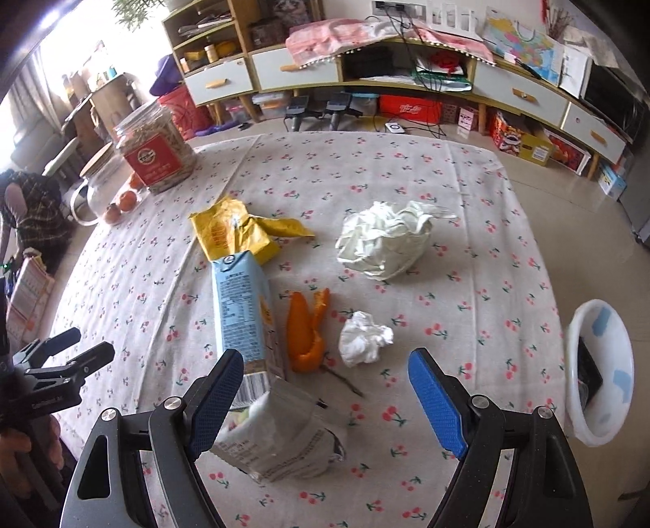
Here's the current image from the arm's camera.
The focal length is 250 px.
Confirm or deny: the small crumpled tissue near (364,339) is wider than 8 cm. no
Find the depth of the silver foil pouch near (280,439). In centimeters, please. 12 cm or so.
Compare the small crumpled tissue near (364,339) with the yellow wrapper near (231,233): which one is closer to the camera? It's the small crumpled tissue.
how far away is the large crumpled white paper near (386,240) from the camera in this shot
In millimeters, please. Approximately 176 mm.
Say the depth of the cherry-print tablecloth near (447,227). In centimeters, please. I'd estimate 23 cm.
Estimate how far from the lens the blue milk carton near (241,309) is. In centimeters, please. About 16 cm.
